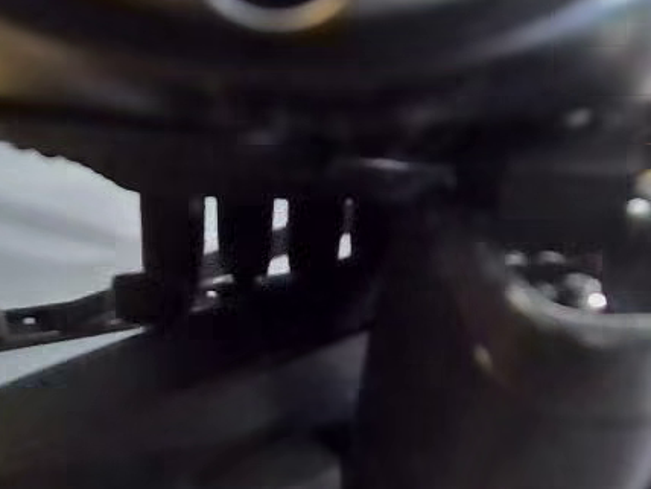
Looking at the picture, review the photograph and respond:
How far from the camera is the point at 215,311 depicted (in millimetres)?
100

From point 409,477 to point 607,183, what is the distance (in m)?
0.045

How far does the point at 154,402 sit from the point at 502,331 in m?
0.062

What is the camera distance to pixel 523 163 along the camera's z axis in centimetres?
5.4

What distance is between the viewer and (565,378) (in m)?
0.046

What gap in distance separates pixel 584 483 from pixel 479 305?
2.3 centimetres

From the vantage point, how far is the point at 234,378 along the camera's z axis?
3.30 inches

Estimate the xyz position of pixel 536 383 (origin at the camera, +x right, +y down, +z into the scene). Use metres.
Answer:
(0.021, 0.014, 0.047)

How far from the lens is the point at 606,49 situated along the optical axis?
0.164ft

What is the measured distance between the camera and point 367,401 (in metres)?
0.074

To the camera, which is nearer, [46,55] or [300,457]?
[46,55]

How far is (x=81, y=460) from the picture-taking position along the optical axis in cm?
7.2

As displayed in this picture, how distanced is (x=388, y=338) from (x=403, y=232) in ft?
0.051

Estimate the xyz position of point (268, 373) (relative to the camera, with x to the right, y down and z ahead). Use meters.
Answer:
(-0.011, 0.025, 0.085)

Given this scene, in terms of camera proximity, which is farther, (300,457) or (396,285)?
(300,457)

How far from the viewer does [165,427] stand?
0.078 metres

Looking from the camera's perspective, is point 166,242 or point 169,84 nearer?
point 169,84

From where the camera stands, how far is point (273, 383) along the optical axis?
0.085m

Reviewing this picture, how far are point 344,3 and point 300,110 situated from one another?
0.036 ft

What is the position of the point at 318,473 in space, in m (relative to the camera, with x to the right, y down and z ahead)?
(-0.001, 0.045, 0.086)

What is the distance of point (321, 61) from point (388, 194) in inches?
0.84
